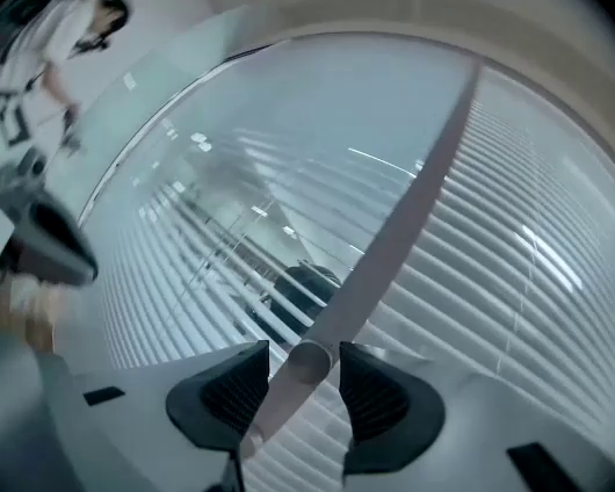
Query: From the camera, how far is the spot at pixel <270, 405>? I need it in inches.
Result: 4.4 inches
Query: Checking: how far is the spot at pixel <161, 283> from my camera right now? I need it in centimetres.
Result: 21.4 centimetres
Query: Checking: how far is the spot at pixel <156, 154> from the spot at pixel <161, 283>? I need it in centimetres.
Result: 50.4 centimetres
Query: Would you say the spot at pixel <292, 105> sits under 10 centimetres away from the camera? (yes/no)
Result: no
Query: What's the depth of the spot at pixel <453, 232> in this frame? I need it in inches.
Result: 5.7 inches
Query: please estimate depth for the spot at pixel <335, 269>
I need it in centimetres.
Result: 16.3 centimetres
